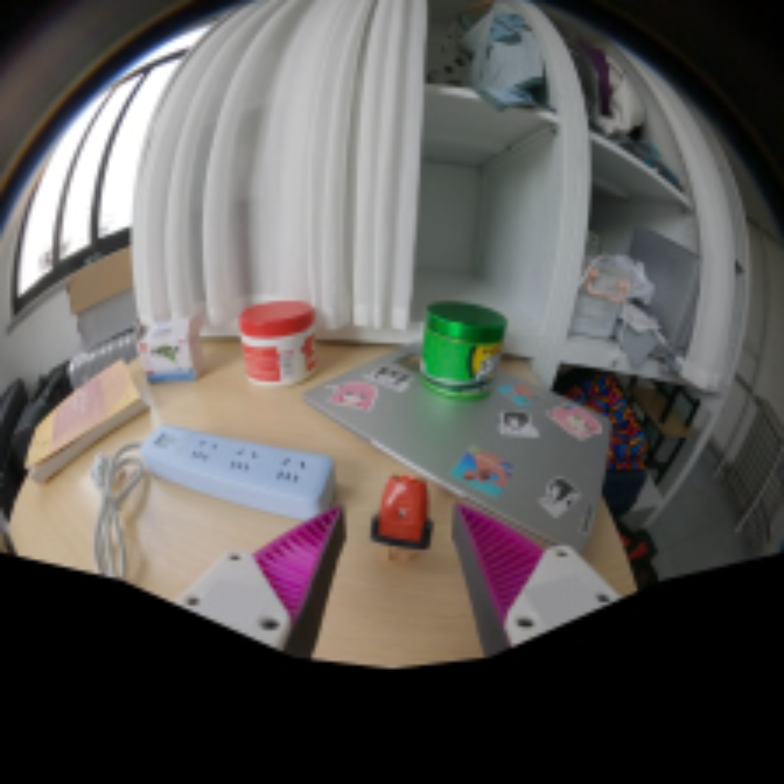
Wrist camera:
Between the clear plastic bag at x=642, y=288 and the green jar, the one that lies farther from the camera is the clear plastic bag.
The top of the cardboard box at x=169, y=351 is 7.7cm above the tabletop.
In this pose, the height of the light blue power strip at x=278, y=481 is 3.3cm.
